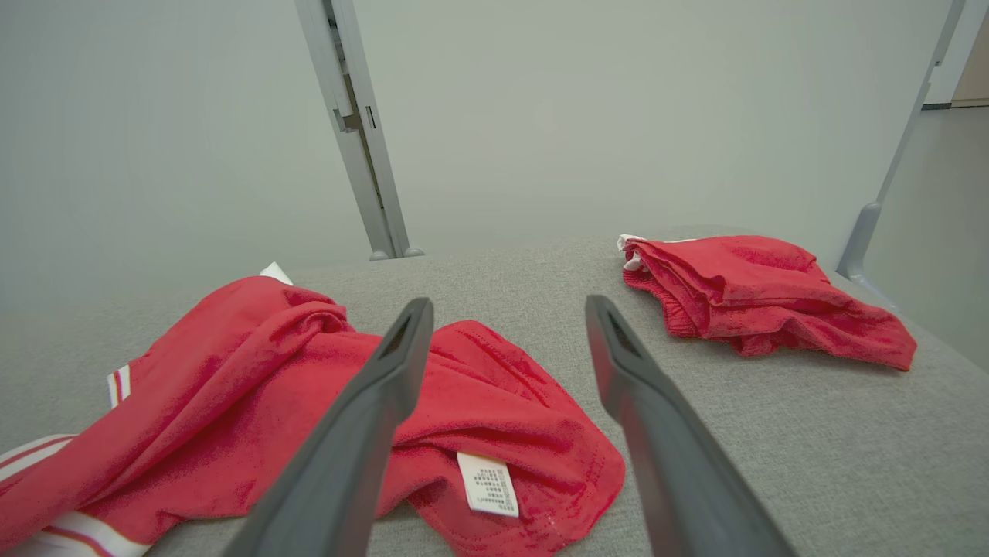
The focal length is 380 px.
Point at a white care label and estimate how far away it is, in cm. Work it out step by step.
Location: (482, 470)
Endpoints: (466, 489), (510, 479)
Apparent span = √((510 - 466)² + (489 - 479)²) = 45 px
Physical span ≈ 2.1 cm
Depth = focal length · physical span / apparent span = 380 · 2.1 / 45 = 17.7 cm
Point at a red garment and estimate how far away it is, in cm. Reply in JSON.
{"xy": [228, 391], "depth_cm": 20.3}
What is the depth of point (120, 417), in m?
0.20
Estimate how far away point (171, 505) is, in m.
0.19
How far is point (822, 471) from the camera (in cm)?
19.3
